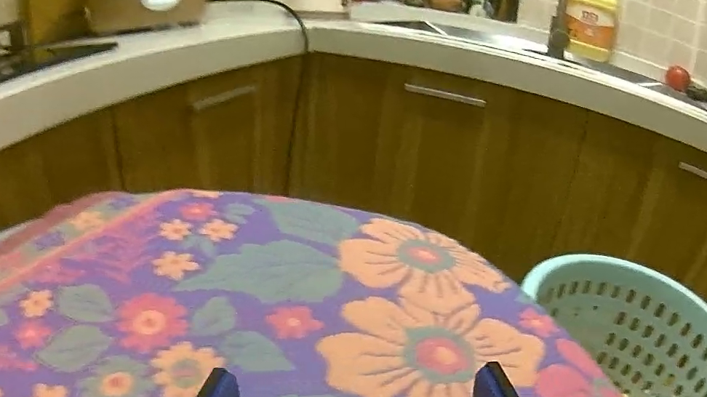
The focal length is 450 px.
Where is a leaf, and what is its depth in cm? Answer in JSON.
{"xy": [283, 270], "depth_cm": 29.5}
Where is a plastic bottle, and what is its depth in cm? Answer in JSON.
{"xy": [590, 8], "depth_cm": 90.9}
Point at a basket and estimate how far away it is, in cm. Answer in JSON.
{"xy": [683, 369], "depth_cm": 40.6}
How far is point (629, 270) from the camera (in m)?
0.446
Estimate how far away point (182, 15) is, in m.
0.716
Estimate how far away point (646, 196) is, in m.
0.662
